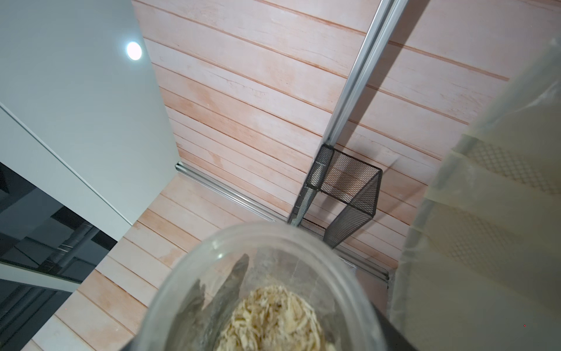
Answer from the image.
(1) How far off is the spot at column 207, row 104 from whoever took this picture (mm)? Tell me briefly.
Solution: Somewhere near 588 mm.
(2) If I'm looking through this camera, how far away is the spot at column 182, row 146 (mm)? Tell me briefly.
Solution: 811 mm from the camera.
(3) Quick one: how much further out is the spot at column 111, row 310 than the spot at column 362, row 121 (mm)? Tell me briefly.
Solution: by 209 mm
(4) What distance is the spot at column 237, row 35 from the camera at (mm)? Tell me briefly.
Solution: About 415 mm from the camera.
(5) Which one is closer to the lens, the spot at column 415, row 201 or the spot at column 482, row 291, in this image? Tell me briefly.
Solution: The spot at column 482, row 291 is closer to the camera.
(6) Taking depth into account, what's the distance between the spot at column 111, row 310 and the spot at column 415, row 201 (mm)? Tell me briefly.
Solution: Estimated: 921 mm.
